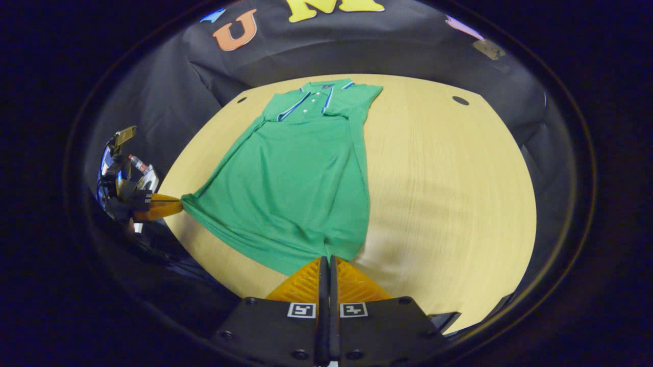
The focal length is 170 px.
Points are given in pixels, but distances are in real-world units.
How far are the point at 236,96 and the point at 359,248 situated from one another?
1.049 metres

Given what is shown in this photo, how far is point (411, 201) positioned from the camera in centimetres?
19.6

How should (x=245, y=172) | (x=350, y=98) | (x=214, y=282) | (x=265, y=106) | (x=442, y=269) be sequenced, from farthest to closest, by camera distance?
(x=265, y=106), (x=350, y=98), (x=245, y=172), (x=214, y=282), (x=442, y=269)

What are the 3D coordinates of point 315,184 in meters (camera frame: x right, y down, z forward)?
(-0.017, -0.005, 0.241)

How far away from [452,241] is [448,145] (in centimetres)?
18.9

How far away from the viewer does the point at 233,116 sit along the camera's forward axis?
0.485m

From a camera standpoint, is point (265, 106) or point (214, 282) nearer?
point (214, 282)

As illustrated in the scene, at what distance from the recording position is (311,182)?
0.245 metres

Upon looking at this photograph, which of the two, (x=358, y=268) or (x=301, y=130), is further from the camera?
(x=301, y=130)

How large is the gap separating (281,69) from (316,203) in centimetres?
70.9

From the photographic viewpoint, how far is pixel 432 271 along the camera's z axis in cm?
14.1

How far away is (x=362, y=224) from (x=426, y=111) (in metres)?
0.319

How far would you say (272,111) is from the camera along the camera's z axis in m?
0.388

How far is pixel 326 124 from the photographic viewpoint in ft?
1.025

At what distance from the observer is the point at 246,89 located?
2.155 feet

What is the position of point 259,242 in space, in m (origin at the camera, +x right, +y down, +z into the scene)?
(-0.097, 0.090, 0.207)

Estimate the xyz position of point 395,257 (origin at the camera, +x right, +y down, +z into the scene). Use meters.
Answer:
(0.081, 0.093, 0.165)

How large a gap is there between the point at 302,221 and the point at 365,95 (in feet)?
1.193

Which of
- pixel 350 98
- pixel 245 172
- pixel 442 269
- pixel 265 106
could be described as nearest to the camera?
pixel 442 269

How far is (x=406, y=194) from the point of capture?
0.664 ft

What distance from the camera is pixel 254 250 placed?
0.205m

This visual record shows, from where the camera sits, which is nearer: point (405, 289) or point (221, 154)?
point (405, 289)

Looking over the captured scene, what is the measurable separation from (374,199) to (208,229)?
300mm
